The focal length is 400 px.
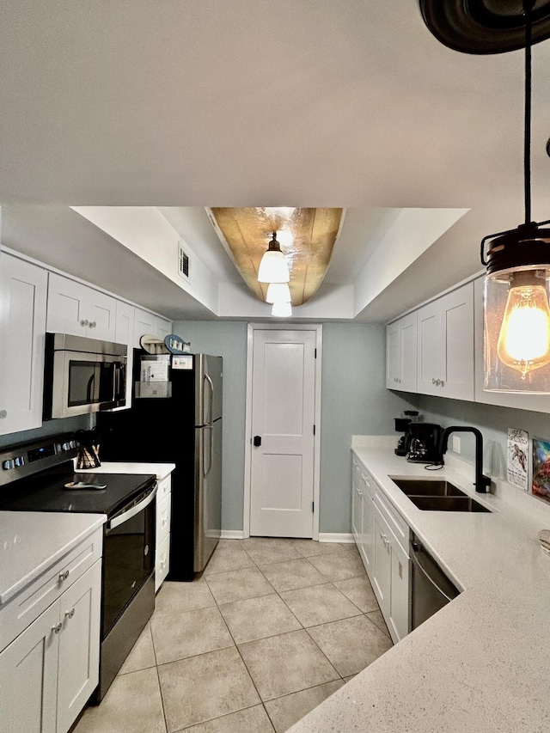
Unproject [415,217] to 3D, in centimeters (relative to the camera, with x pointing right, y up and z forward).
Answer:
(65, 68, 182)

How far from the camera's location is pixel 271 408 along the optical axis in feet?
13.4

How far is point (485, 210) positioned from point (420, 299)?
4.86 feet

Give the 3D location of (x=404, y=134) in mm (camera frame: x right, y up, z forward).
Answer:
(288, 517, 883)

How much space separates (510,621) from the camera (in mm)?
1135

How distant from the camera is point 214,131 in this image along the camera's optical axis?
884 millimetres

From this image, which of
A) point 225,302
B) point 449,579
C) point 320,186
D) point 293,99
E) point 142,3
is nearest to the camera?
point 142,3

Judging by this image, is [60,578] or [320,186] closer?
[320,186]

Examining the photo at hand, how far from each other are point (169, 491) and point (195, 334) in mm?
1626

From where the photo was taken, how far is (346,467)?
400 centimetres

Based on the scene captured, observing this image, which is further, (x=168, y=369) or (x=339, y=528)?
(x=339, y=528)

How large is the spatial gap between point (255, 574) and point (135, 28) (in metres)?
3.47

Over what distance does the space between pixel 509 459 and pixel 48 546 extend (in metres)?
2.26

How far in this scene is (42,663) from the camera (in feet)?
4.83

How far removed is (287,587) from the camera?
10.1 feet

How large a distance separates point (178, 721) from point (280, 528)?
223cm

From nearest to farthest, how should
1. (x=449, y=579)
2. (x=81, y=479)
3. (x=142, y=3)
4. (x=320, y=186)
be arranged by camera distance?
(x=142, y=3)
(x=320, y=186)
(x=449, y=579)
(x=81, y=479)

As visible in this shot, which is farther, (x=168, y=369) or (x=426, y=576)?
(x=168, y=369)

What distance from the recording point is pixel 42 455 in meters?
2.32

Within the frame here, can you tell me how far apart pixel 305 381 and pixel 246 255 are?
208cm

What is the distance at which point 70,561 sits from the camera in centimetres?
166

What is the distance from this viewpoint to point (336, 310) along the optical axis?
12.3 feet

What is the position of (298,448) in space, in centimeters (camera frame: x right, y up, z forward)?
(24, -84, 404)
